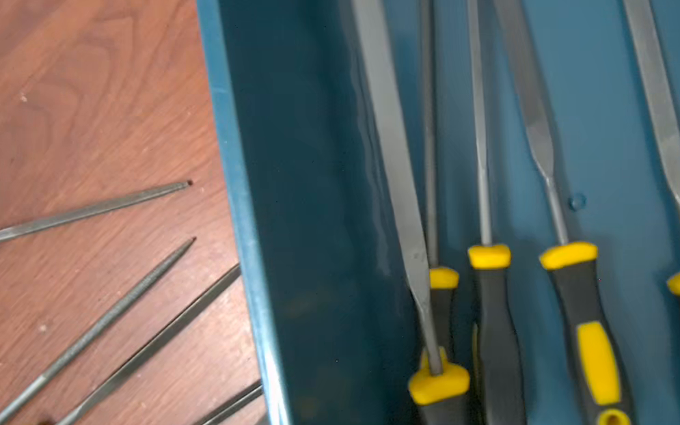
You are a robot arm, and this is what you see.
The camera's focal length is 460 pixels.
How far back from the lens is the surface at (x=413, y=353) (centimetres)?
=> Looks like 14.7 centimetres.
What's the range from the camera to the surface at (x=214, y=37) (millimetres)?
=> That's 109 millimetres.
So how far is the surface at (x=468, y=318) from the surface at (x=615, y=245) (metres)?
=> Close to 0.052 metres.
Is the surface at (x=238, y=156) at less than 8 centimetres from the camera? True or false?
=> false
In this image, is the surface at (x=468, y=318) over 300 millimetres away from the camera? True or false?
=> false
